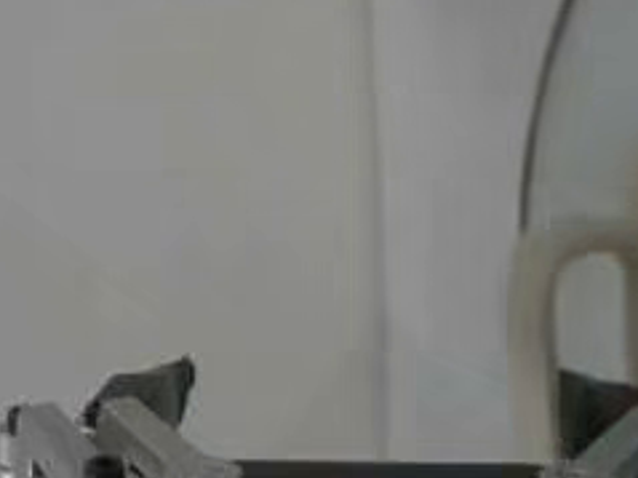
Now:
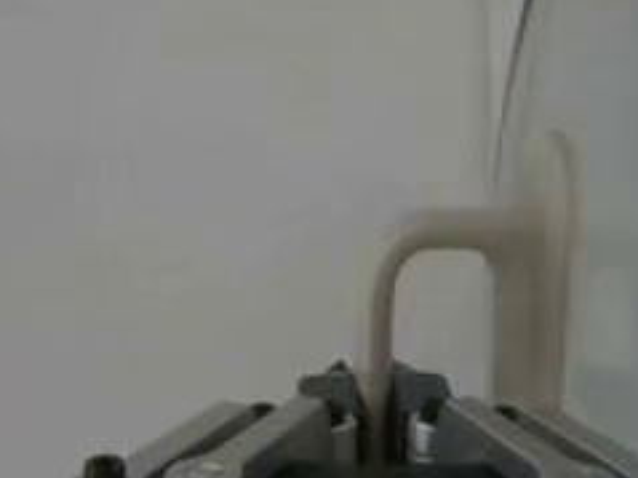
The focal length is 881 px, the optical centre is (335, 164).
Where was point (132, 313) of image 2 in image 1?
out of view
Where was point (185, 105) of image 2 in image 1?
[36, 163]
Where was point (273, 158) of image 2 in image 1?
[131, 218]
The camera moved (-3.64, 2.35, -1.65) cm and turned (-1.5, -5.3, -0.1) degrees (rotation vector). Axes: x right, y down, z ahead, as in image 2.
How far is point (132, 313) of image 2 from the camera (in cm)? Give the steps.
In image 1: out of view, so can't triangulate
Depth by eye ≈ 58.9 cm
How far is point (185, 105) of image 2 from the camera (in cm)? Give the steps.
In image 1: (36, 163)
Lens distortion: small
With the camera's turn undone = (36, 163) rotated by (1.5, 5.3, 0.1) degrees = (124, 140)
Disparity in x = 124 - 185 = -61 px
Pixels from centre = 124 - 335 = -211 px
Depth = (focal length * move right - pixels from centre * move ahead) / disparity = (881 * (-3.64) - (-211) * (-1.65)) / (-61) = (-3206.84 - 348.15) / (-61) = -3554.99 / (-61) = 58.3 cm
